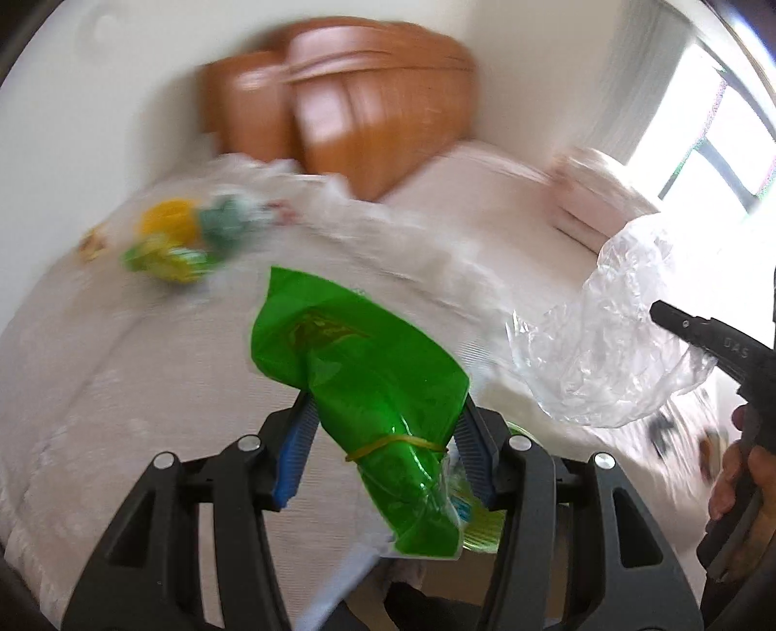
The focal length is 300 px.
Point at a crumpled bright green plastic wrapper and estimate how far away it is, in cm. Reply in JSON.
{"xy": [359, 379], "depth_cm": 9.7}
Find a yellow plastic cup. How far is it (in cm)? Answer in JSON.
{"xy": [170, 219], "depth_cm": 27.1}
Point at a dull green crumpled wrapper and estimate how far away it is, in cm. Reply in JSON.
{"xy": [226, 221], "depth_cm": 28.9}
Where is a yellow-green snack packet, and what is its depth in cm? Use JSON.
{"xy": [165, 260], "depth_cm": 24.5}
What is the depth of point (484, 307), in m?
0.32
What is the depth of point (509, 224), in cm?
98.9
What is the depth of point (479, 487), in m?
0.07
